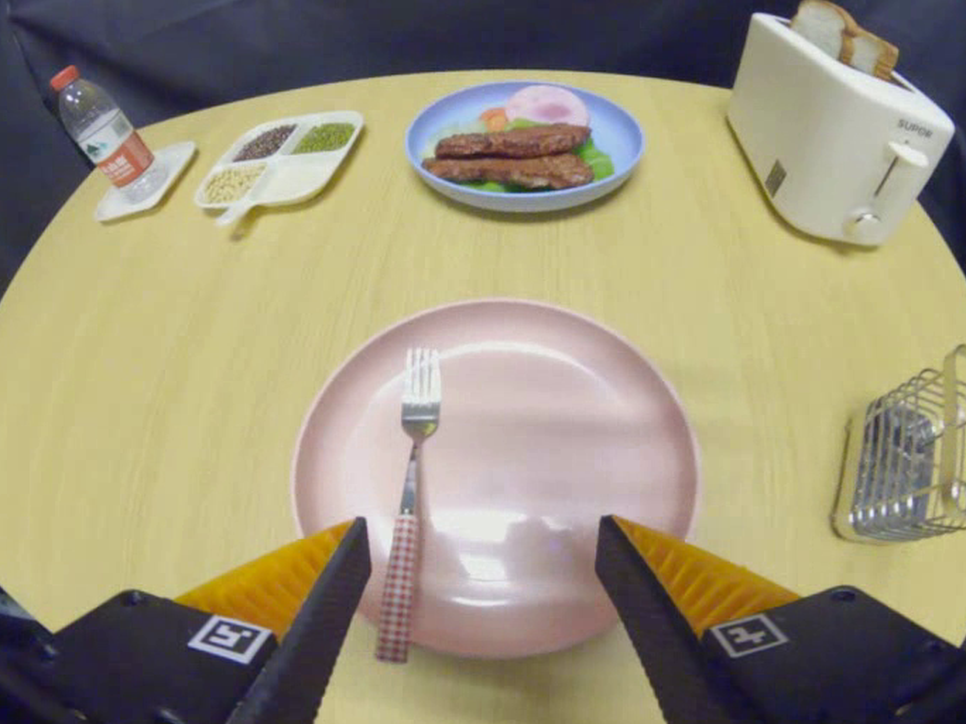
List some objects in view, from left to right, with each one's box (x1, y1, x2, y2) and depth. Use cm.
1. white coaster: [95, 141, 196, 223], 41.5 cm
2. white divided tray: [195, 110, 364, 222], 36.6 cm
3. pink plate: [292, 299, 699, 658], 24.0 cm
4. fork: [376, 347, 441, 663], 25.1 cm
5. blue plate: [405, 80, 644, 213], 37.7 cm
6. grilled meat: [424, 154, 595, 191], 31.1 cm
7. grilled meat: [435, 124, 590, 158], 32.7 cm

